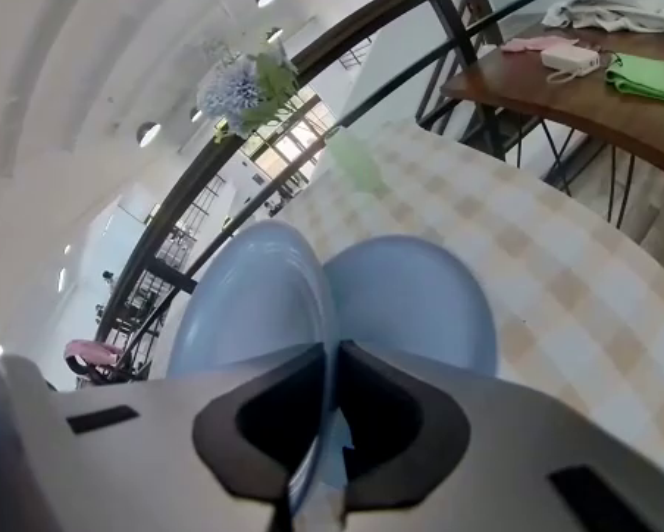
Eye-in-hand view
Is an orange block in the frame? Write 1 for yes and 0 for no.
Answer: 0
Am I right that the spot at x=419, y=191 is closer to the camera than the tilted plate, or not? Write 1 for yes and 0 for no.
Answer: 0
